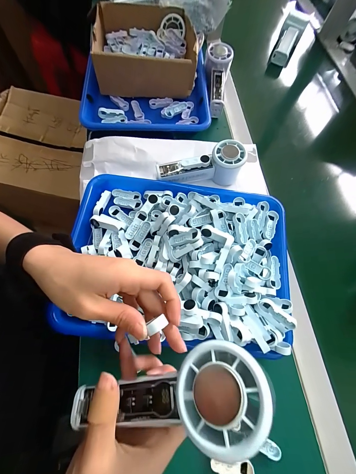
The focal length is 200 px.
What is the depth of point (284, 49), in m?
0.522
